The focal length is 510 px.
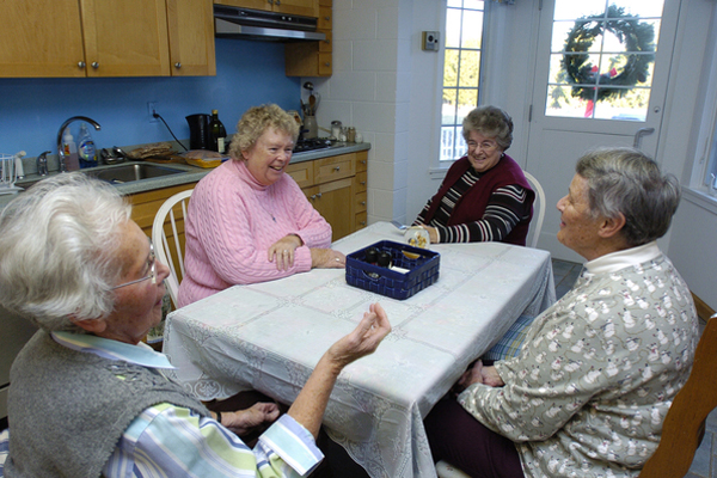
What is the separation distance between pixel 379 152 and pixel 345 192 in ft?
1.30

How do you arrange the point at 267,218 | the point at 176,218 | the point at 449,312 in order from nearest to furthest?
the point at 449,312 < the point at 267,218 < the point at 176,218

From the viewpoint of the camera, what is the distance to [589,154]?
47.5 inches

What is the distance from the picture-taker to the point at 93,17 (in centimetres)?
241

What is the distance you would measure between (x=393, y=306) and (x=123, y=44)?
2070mm

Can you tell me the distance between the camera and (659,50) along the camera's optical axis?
343cm

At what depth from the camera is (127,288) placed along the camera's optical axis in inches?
34.1

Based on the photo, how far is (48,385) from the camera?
81 cm

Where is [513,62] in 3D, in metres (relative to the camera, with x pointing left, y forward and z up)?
(-1.22, 3.99, 1.39)

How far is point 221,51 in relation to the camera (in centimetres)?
348

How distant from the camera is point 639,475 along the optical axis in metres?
1.03

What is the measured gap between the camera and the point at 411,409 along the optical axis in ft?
3.42

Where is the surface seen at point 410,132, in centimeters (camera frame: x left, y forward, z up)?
(-39, 379, 80)

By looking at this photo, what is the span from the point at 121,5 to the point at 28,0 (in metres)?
0.44

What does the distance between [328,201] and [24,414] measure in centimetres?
288

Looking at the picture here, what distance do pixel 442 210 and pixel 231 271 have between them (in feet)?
3.94

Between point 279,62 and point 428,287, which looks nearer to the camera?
point 428,287

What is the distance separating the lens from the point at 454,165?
2.54 meters

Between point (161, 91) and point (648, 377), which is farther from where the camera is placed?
point (161, 91)

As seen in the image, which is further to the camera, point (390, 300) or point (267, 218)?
point (267, 218)

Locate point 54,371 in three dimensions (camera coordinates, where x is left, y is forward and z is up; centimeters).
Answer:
(49, 82, -21)

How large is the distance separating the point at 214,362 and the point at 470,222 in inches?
51.9

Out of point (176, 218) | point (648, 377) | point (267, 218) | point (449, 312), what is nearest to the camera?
point (648, 377)
